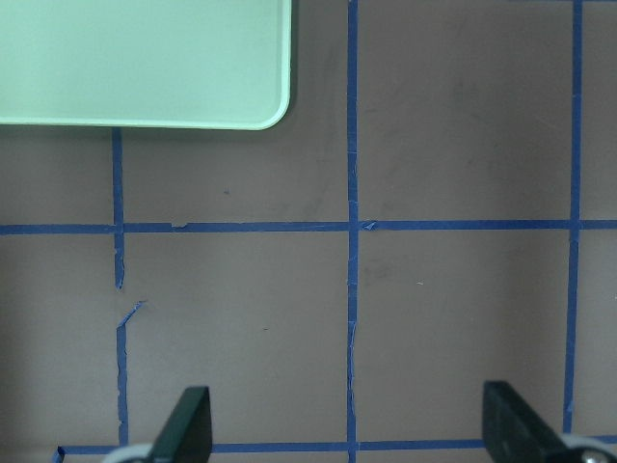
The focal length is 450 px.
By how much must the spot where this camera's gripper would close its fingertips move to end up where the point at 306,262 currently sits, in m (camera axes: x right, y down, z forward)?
(-0.016, -0.027, 0.310)

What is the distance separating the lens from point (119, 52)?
45.1 cm

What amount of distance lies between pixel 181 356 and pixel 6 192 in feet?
0.809

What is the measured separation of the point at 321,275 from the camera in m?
0.471

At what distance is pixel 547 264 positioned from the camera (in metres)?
0.476

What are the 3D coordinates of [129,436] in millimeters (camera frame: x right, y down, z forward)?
(-192, 216, 475)

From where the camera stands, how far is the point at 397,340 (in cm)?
47.7

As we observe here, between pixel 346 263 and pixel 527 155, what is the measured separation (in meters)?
0.221

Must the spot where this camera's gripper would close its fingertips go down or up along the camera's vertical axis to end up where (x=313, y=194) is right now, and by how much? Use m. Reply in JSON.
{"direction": "up", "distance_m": 0.098}

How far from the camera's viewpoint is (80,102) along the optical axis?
0.453m

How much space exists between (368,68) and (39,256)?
1.286 feet

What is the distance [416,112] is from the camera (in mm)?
464

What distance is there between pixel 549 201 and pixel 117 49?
0.474 meters

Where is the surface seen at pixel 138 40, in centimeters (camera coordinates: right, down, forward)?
(-17.3, -19.4, 45.1)

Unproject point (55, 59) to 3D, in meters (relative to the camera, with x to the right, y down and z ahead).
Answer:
(-0.257, -0.175, 0.450)

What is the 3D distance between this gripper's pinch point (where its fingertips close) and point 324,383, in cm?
33.3

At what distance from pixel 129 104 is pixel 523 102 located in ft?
1.331

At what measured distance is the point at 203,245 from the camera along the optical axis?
1.529ft

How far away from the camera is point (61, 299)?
465 mm

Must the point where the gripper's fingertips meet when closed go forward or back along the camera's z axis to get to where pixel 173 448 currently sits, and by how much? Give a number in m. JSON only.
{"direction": "back", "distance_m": 0.050}

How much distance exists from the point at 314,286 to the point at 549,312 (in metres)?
0.254

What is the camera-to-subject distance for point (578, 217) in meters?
0.474
